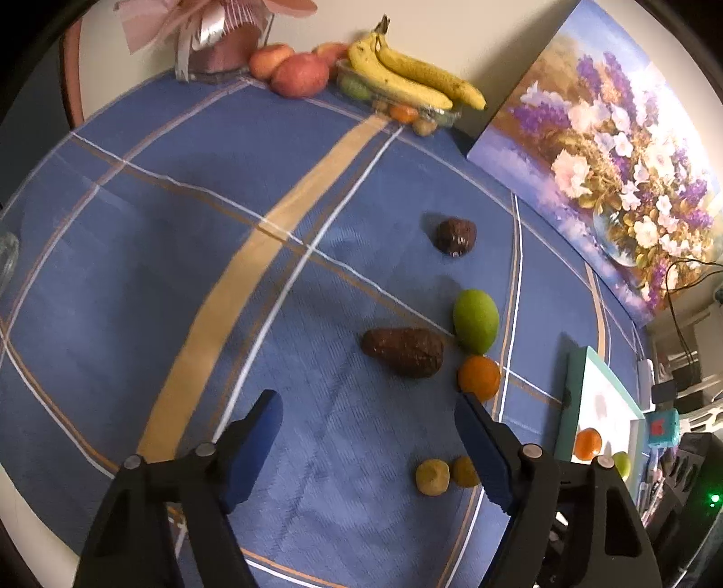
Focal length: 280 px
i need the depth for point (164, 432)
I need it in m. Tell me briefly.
In camera coordinates, point (164, 432) has a depth of 0.122 m.
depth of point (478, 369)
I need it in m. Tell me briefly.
The distance between the lens and point (478, 369) is 0.183 m.
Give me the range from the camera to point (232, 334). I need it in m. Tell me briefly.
Point (232, 334) is at a depth of 0.158 m.
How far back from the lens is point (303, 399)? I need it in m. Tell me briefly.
Relative to the camera, point (303, 399) sits at a depth of 0.160 m.
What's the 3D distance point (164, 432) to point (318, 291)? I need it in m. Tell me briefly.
The estimated distance from point (318, 291) to point (164, 432) is 0.138 m.
